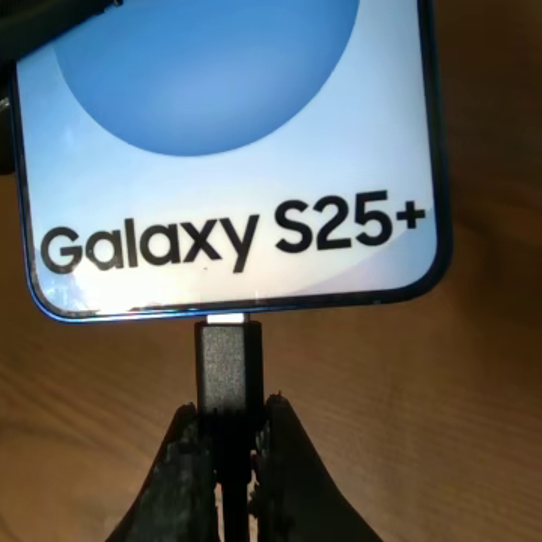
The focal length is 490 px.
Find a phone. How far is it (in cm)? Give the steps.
Position in the image: (229, 130)
Endpoints: (17, 167), (440, 139)
Span in the image = √((440 − 17)² + (167 − 139)²) = 424 px
True span ≈ 7.4 cm
Depth = focal length × true span / span in the image = 490 × 7.4 / 424 = 8.6 cm
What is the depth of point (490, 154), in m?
0.26
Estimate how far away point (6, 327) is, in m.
0.33
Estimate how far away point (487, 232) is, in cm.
25.3
